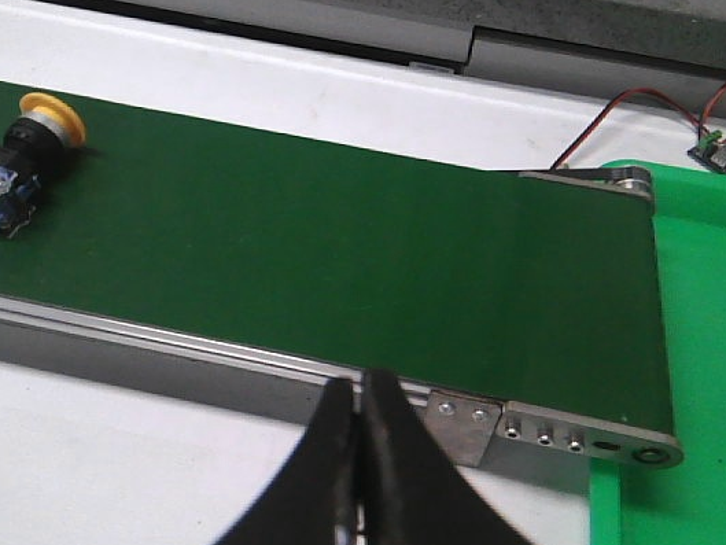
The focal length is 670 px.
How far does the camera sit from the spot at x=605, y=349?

33 centimetres

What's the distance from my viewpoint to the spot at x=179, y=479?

35 centimetres

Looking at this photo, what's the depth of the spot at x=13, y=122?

39 centimetres

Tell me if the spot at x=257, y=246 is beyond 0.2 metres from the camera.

Yes

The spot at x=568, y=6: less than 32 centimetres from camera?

No

